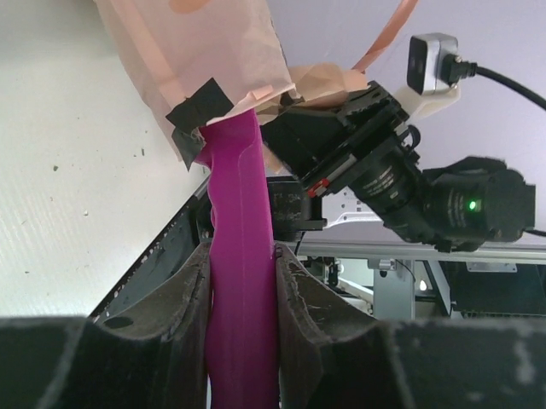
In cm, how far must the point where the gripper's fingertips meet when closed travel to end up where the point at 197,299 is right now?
6.1

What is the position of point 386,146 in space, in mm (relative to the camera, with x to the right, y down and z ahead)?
(89, -46, 294)

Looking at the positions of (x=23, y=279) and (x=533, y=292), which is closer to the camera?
(x=23, y=279)

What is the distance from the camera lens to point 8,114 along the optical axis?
0.635 ft

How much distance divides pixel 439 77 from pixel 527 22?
53.6 centimetres

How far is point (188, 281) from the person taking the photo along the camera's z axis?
0.099 m

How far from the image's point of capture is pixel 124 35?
0.153 metres

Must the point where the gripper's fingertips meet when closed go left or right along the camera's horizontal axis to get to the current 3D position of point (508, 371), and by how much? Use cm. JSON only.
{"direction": "right", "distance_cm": 3.2}

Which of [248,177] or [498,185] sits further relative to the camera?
[498,185]

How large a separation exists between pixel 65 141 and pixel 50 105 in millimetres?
25

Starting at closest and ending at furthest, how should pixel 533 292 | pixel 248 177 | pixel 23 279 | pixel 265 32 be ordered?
pixel 248 177 → pixel 265 32 → pixel 23 279 → pixel 533 292

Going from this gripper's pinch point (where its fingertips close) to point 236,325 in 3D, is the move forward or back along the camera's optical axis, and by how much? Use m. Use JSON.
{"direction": "back", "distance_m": 0.043}

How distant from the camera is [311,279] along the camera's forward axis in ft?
0.338

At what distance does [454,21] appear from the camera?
67.7 cm

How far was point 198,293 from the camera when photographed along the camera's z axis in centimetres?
9.1

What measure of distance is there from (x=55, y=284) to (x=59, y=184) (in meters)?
0.066

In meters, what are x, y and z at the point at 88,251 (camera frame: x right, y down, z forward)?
(-0.137, 0.035, 0.261)

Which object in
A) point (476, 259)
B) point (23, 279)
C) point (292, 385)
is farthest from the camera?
point (476, 259)

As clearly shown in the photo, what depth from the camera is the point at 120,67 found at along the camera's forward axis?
0.991 ft

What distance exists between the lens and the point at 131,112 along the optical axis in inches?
12.62

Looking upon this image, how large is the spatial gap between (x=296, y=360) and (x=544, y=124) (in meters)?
0.862

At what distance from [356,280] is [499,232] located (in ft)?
4.032

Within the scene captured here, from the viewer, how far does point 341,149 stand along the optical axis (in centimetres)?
30.7

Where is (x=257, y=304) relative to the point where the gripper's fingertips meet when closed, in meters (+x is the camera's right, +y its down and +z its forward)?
(0.007, 0.012, -0.039)

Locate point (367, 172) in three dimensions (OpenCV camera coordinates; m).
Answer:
(0.079, -0.027, 0.314)

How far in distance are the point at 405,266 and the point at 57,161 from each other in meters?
1.072

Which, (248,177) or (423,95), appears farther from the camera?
(423,95)
